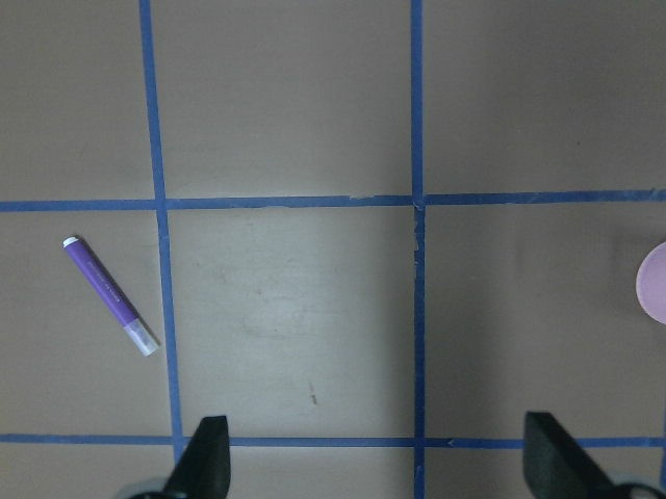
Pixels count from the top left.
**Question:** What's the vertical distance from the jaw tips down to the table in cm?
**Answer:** about 29.9 cm

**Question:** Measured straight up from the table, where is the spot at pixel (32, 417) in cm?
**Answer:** about 0.0 cm

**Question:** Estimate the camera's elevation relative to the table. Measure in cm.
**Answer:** about 45.0 cm

